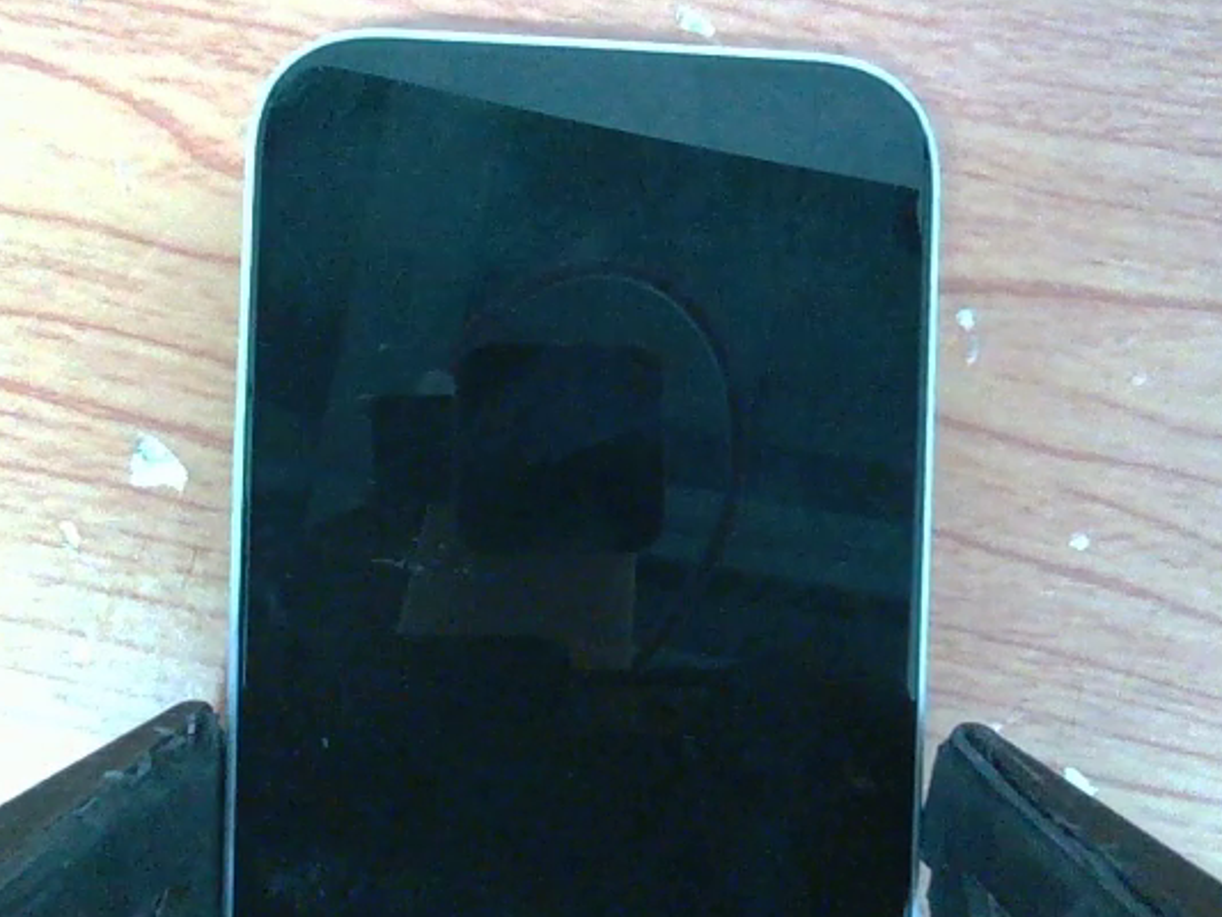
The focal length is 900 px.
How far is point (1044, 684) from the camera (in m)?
0.102
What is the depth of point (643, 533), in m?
0.096
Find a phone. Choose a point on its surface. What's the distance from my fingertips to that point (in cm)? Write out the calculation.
Where the fingertips would meet: at (586, 750), depth ≈ 9.6 cm
Phone: at (581, 546), depth ≈ 9.6 cm
Ahead = object depth − fingertip depth = 9.6 − 9.6 = 0.0 cm
Right of the fingertips ≈ -0.1 cm
Down from the fingertips ≈ -2.2 cm
Distance = √(ahead² + right² + down²) = √(0.0² + (-0.1)² + (-2.2)²) = 2.2 cm
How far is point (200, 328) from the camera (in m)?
0.096
